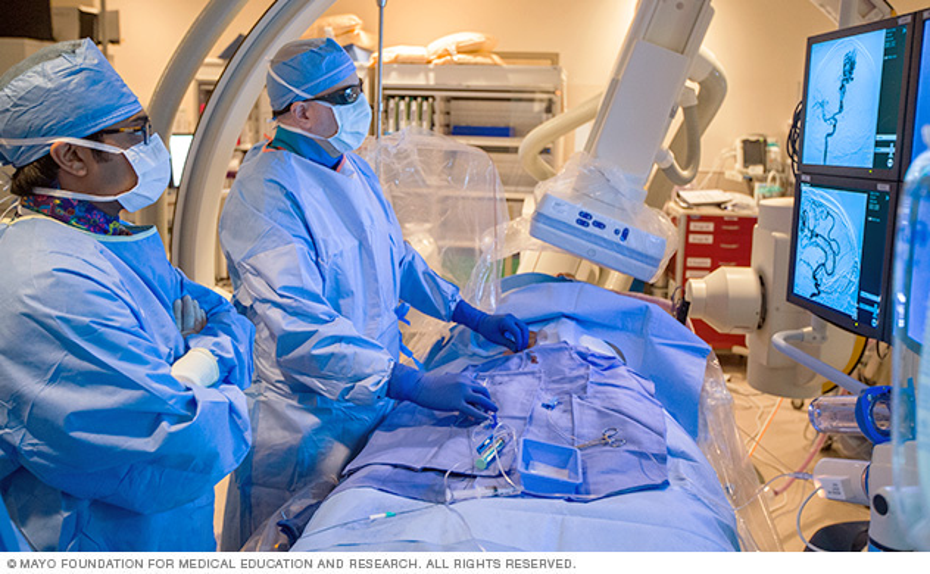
Could you estimate how far the blue plastic container seen at <549, 467> is from the camera in feet? Digits only.

7.5

Could you estimate how far the blue nitrile glove seen at <440, 392> is from the camera in feet? Digits only.

8.1

Could you estimate how far the point at <12, 412> is from the camera in feet? Digits only.

6.5

Could you estimate how far the display monitor seen at <843, 252> is from the camera in feet? Digits only.

8.5

Could you estimate how far the blue surgical cap seen at <306, 71> is from the camera in feet? Digits only.

8.9

Could you estimate how far the point at <813, 224> is from the camera in feet? Digits only.

9.0

